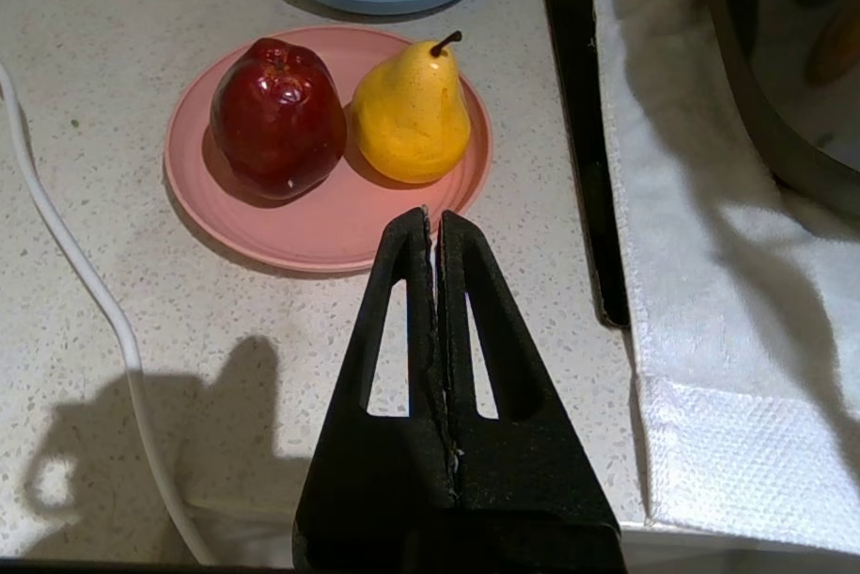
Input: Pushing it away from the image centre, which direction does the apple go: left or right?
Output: left
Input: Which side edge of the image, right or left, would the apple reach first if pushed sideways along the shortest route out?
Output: left
